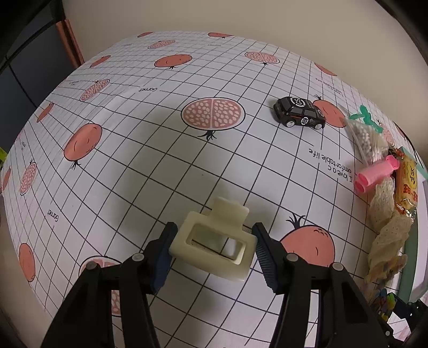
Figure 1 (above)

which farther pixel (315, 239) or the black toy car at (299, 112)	black toy car at (299, 112)
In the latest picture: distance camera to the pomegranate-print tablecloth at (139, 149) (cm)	15.8
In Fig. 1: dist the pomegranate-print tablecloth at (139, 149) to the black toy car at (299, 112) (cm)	17.9
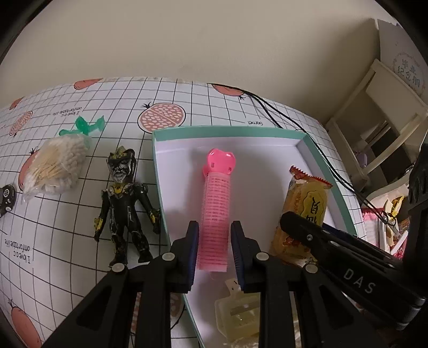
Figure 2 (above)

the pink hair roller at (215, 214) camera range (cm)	12.8
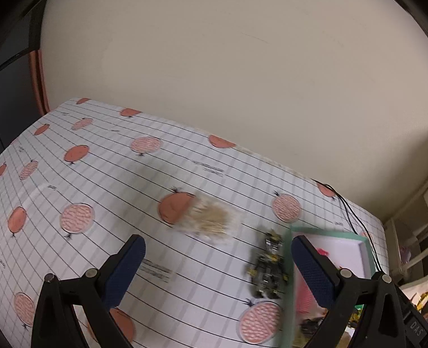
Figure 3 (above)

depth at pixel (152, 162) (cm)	32.9
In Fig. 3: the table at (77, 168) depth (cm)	28.1
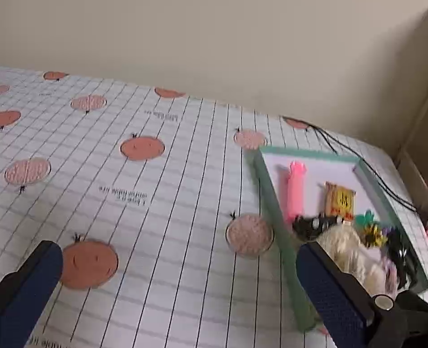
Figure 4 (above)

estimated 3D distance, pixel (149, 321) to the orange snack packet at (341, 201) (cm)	30.8
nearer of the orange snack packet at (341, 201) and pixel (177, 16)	orange snack packet at (341, 201)
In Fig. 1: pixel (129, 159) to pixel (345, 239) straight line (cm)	24.0
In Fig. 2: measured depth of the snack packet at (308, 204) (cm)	13.3
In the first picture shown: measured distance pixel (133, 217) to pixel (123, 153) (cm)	7.2
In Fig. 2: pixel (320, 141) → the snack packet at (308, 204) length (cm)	24.6
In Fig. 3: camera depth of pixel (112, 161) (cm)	31.3
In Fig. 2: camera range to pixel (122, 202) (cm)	11.0
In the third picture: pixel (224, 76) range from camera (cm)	36.8
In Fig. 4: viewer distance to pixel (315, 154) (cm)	47.6
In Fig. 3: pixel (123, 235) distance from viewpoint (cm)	21.7
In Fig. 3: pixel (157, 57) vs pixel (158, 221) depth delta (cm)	14.0
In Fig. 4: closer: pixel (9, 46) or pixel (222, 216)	pixel (222, 216)
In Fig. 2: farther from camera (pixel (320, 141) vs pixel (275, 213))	pixel (320, 141)
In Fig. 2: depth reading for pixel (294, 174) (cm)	15.1
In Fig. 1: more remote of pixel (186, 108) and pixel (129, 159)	pixel (186, 108)
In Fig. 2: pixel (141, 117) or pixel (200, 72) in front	pixel (141, 117)
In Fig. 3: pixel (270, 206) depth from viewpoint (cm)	30.5
